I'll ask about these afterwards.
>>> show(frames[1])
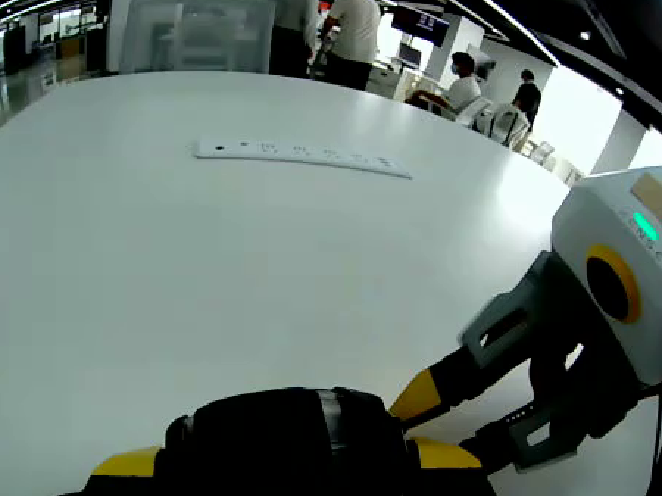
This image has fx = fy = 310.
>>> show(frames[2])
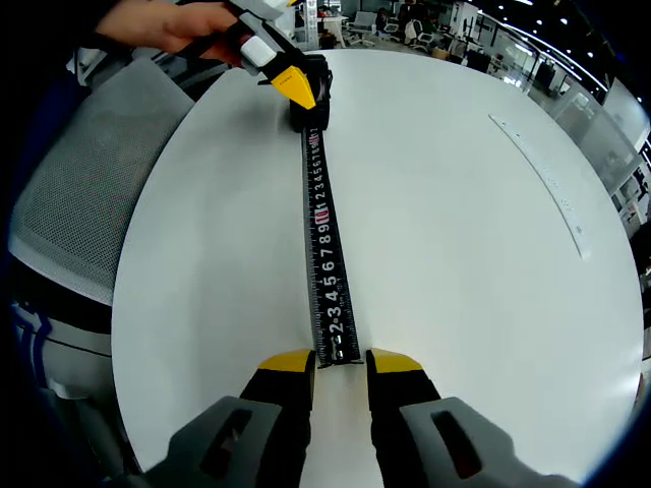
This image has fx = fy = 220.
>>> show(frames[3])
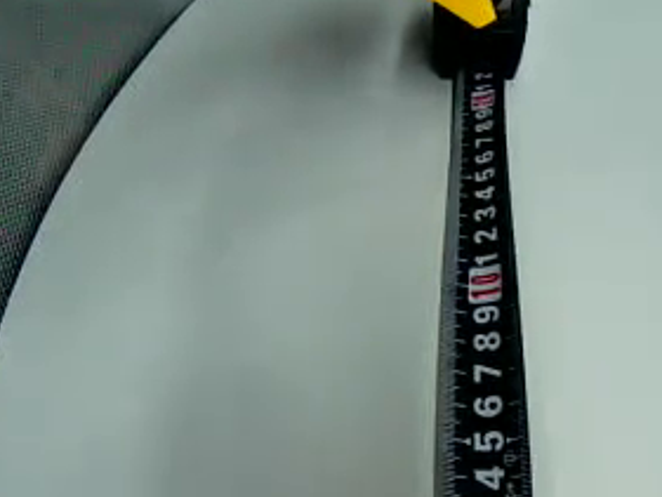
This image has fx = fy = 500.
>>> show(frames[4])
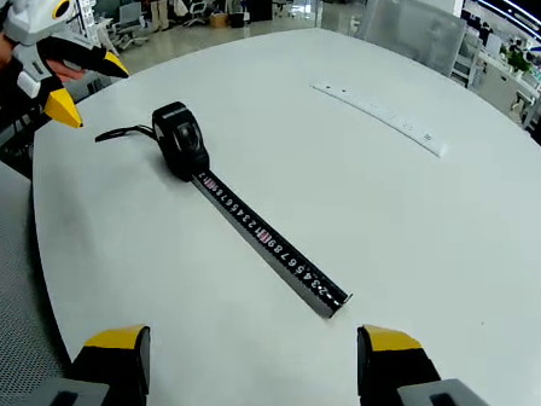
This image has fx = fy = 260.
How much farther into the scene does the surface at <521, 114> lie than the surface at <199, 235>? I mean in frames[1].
Around 246.2 centimetres, I think.

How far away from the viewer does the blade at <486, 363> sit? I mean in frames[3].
It's roughly 12.8 centimetres from the lens.

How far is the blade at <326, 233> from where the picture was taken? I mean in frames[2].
It's about 15.0 centimetres away.

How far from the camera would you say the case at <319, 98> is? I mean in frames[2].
Maybe 18.6 centimetres.

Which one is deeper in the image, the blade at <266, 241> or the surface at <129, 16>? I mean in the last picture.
I think the surface at <129, 16>.

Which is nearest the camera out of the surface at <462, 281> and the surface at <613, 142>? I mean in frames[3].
The surface at <462, 281>.

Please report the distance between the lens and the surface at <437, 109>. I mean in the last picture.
That's 49.9 centimetres.

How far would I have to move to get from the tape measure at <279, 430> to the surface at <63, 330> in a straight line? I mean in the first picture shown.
Around 15.9 centimetres, point to point.

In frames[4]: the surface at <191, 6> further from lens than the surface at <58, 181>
yep

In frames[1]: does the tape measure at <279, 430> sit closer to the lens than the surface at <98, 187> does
yep

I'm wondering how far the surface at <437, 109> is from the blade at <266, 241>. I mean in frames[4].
Around 55.2 centimetres, point to point.

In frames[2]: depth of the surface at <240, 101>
Somewhere near 28.4 centimetres.

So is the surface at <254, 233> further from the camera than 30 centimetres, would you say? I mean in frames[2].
nope

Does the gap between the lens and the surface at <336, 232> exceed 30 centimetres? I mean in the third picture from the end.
nope

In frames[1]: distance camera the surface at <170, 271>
It's roughly 18.7 centimetres from the lens.

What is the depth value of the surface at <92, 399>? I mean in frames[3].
Depth: 18.1 centimetres.

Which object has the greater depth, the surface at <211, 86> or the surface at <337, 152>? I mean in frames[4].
the surface at <211, 86>

